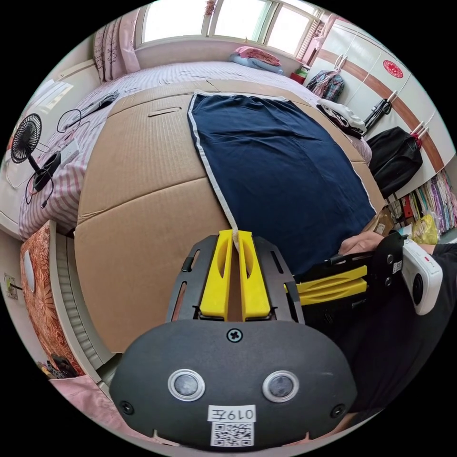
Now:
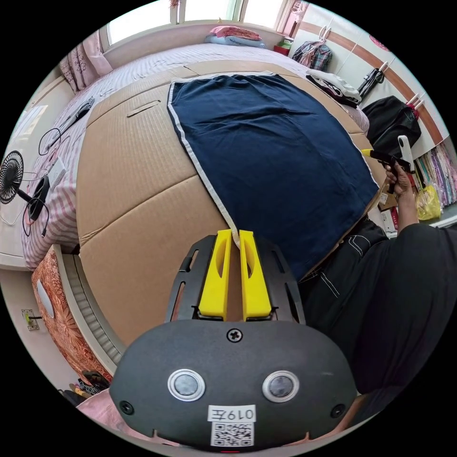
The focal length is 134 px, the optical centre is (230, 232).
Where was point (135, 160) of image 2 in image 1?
[150, 155]
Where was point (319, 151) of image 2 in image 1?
[320, 173]
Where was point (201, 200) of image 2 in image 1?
[206, 200]
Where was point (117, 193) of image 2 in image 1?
[126, 180]
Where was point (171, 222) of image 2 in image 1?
[174, 216]
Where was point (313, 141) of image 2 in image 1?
[316, 164]
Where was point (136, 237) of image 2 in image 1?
[136, 225]
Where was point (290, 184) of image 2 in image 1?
[291, 199]
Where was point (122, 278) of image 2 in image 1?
[112, 263]
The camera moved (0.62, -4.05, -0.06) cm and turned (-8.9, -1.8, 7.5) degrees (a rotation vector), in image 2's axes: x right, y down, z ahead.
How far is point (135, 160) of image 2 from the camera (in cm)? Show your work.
In image 1: (150, 155)
Lens distortion: too large to triangulate
Estimated depth ≈ 28.3 cm
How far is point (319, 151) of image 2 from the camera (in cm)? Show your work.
In image 1: (320, 173)
Lens distortion: too large to triangulate
Estimated depth ≈ 35.0 cm
